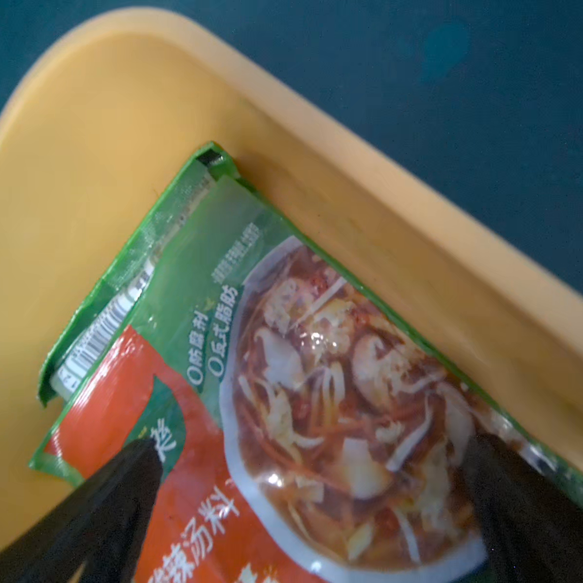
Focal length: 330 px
Does the yellow tub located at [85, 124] lie closer than 17 cm to the tips of the claw? Yes or no?
Answer: Yes.
